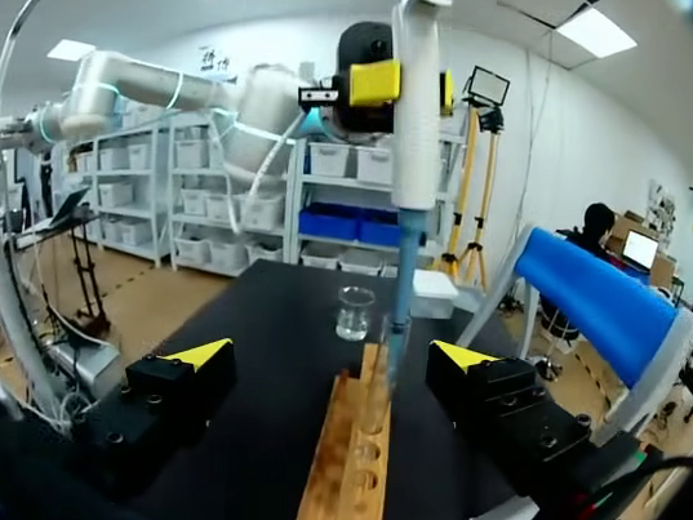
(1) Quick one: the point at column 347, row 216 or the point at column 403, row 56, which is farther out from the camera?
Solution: The point at column 347, row 216
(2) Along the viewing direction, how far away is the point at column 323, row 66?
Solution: 6.5 ft
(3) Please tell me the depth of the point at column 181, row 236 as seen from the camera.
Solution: 7.4 ft
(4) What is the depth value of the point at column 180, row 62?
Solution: 6.7 ft
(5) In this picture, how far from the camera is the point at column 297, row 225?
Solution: 6.4 ft
